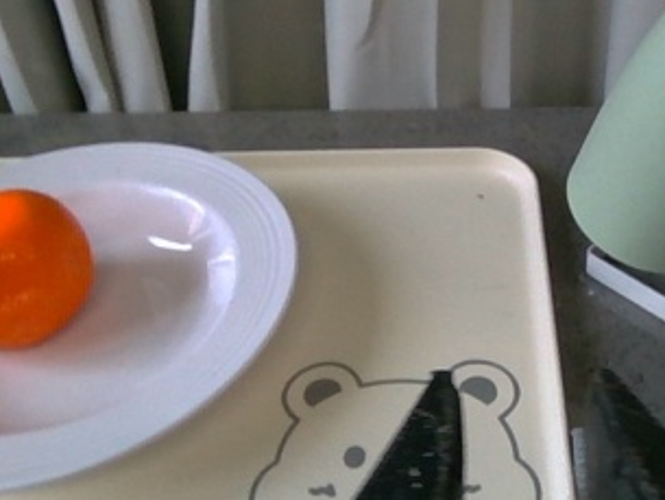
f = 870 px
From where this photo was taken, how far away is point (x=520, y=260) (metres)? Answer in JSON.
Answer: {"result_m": 0.446}
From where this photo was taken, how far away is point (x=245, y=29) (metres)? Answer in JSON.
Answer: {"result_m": 0.564}
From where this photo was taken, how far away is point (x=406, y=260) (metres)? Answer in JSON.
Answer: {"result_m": 0.457}
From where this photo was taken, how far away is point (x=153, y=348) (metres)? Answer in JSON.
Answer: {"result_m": 0.428}
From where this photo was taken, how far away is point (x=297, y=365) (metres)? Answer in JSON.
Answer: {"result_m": 0.409}
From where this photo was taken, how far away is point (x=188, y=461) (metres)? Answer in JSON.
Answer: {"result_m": 0.376}
